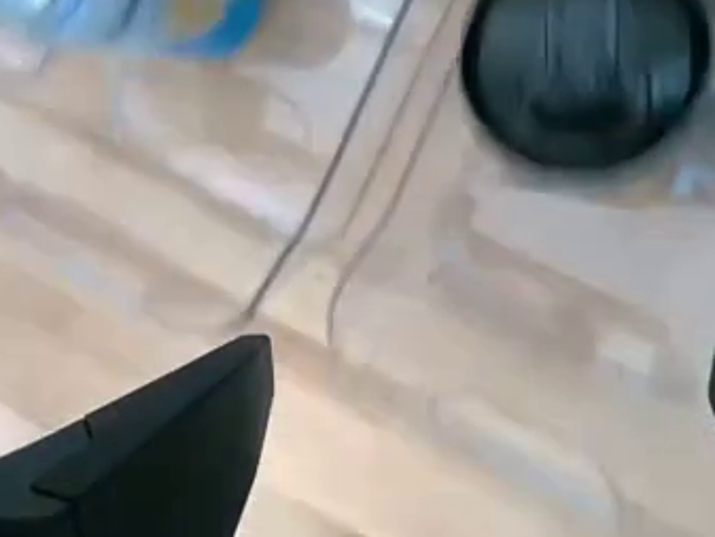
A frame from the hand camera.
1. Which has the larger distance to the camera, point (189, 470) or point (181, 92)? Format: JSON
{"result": "point (181, 92)"}
